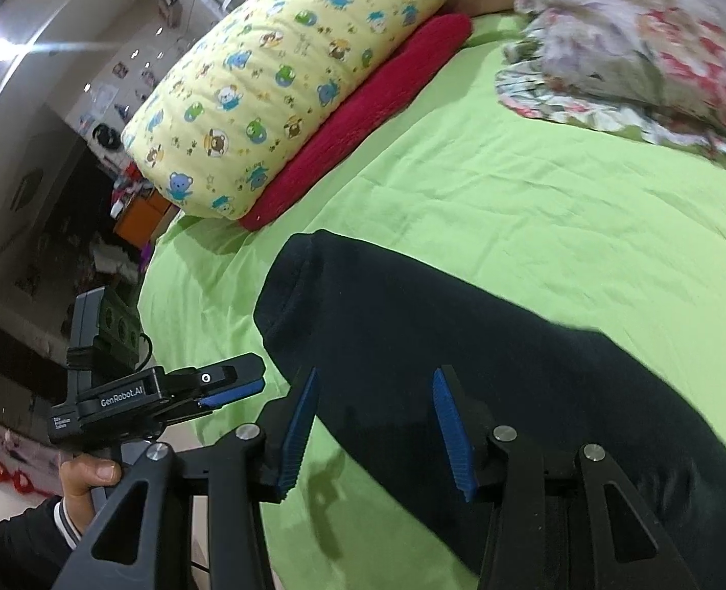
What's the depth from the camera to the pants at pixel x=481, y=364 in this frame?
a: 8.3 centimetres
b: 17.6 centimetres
b: 17.6 centimetres
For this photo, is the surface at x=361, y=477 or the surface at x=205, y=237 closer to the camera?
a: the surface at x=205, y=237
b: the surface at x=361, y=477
b: the surface at x=361, y=477
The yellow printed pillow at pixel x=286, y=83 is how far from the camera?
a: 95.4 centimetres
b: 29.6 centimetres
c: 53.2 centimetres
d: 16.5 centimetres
b: 29.6 centimetres
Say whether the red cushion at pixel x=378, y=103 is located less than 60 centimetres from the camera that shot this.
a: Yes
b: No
a: Yes
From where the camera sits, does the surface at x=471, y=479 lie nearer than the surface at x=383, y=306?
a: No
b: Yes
b: Yes
